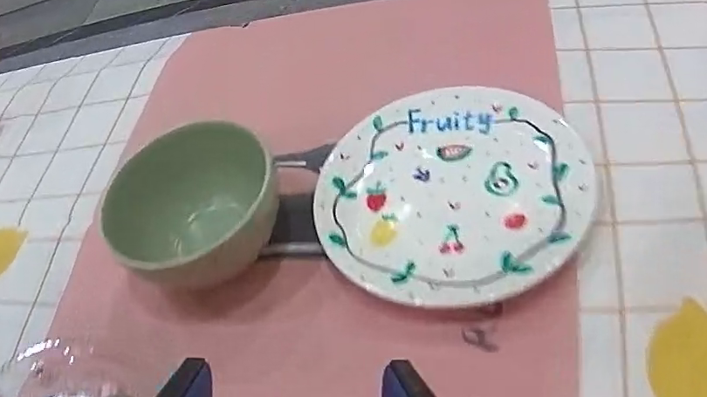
**Which is further off, the green bowl or the pink mat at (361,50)?**
the pink mat

**Quick one: is the green bowl under 70mm wide? (Y/N)**
N

**In this picture, how far from the camera is the white fruit-patterned plate?**
327mm

